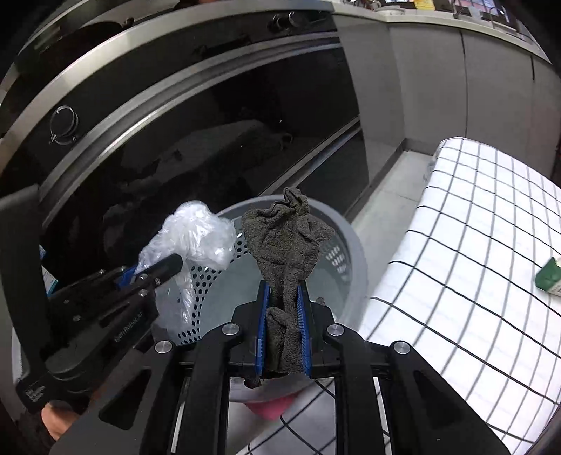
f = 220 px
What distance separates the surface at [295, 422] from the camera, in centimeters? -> Roughly 13.1cm from the viewpoint.
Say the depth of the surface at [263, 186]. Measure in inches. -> 17.7in, roughly.
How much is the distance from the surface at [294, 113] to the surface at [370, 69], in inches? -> 17.7in or so.
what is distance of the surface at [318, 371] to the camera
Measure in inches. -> It's 2.5in away.
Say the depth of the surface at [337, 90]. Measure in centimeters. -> Looks like 48.4cm.
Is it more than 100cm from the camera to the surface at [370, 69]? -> no
